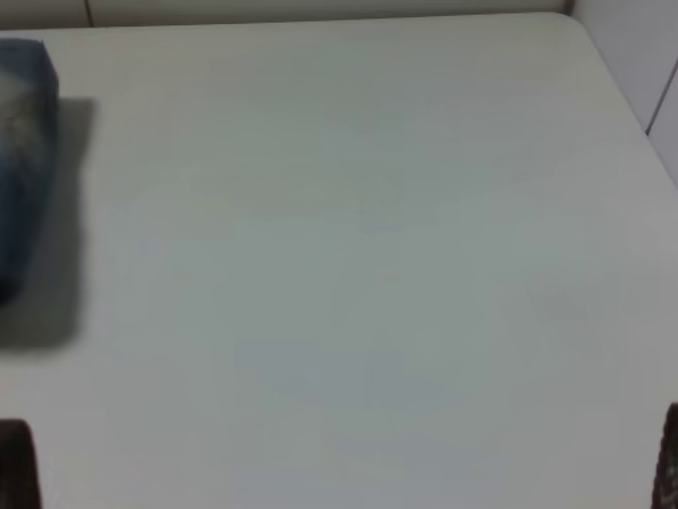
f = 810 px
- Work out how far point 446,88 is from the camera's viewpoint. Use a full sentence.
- The scene depth at point 446,88 is 62.2 cm.
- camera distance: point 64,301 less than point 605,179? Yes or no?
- yes
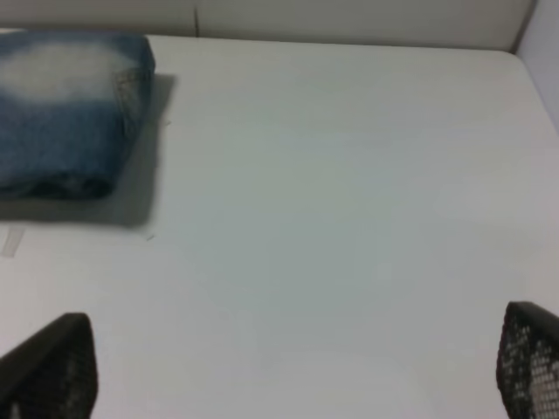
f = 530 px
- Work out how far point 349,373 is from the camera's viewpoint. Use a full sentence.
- The scene depth at point 349,373 is 37.9 cm.
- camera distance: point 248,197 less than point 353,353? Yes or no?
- no
